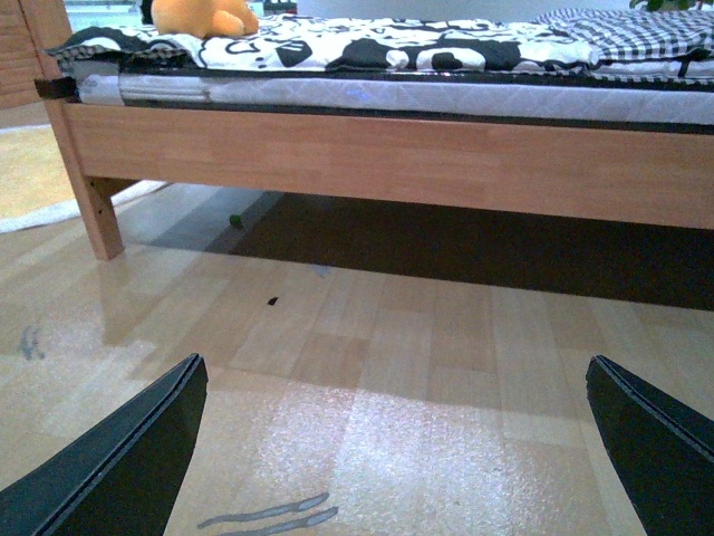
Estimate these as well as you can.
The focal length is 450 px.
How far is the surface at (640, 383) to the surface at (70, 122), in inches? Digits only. 47.6
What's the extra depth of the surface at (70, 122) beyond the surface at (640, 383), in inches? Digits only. 35.9
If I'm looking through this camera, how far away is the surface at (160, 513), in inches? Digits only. 3.2
